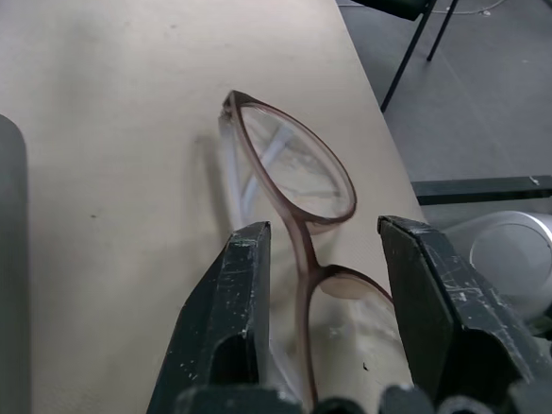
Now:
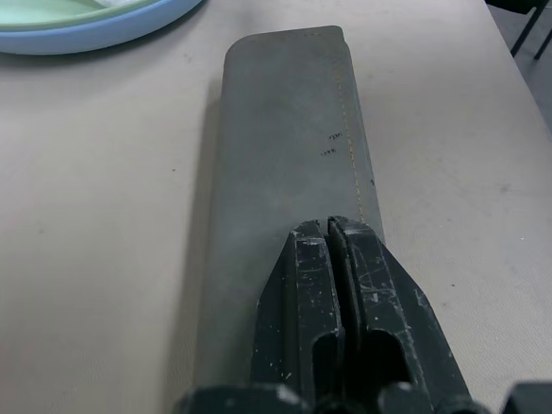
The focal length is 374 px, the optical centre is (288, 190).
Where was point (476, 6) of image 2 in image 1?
[332, 27]
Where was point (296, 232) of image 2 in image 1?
on the gripper
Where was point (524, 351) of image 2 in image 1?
out of view
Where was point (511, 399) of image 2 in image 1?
on the gripper
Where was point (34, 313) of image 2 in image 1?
out of view
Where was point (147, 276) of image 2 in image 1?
out of view
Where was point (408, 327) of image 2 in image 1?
on the gripper
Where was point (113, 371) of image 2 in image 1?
out of view
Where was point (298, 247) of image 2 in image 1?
on the gripper
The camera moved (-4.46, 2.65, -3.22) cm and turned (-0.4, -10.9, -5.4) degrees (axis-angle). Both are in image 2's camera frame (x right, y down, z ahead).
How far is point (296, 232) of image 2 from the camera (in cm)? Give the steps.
Same point in image 1: it moves with the camera, so can't triangulate
Depth by eye ≈ 8.4 cm
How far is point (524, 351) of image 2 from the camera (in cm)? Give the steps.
Same point in image 1: out of view, so can't triangulate
Depth by eye ≈ 12.1 cm
